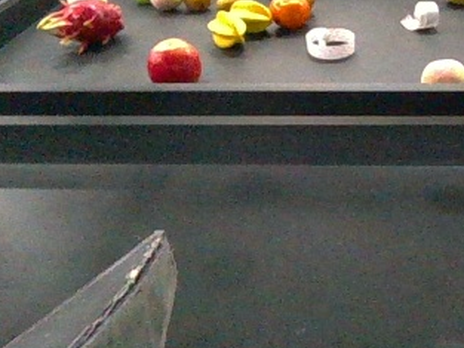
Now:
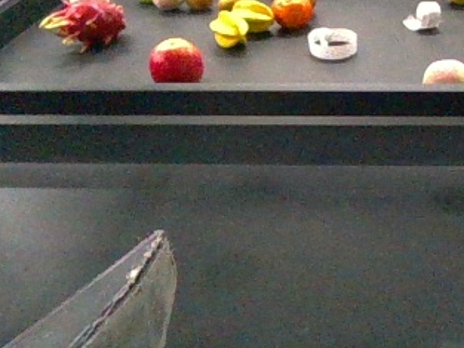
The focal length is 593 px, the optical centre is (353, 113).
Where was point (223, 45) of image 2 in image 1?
[220, 45]
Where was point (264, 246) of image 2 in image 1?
[262, 246]
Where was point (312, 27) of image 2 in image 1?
[310, 27]
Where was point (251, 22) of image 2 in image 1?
[249, 23]
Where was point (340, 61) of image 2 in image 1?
[338, 61]
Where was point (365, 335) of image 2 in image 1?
[363, 334]
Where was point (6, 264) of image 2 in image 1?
[4, 265]
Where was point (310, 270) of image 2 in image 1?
[308, 270]
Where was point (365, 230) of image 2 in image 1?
[363, 229]
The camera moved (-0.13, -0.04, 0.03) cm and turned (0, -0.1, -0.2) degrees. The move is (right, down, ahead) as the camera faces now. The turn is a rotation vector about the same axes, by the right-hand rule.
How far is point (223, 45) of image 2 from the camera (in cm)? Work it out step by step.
Same point in image 1: (220, 45)
Lens distortion: small
With the camera's turn undone = (220, 45) rotated by (0, 0.1, 0.2) degrees = (221, 45)
Parallax in x = 221 - 223 = -2 px, too small to triangulate
Estimated depth ≈ 124.3 cm
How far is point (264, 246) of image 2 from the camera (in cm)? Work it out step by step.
Same point in image 1: (262, 246)
Lens distortion: small
With the camera's turn undone = (262, 246) rotated by (0, 0.1, 0.2) degrees = (263, 246)
Parallax in x = 263 - 264 = -1 px, too small to triangulate
Estimated depth ≈ 71.8 cm
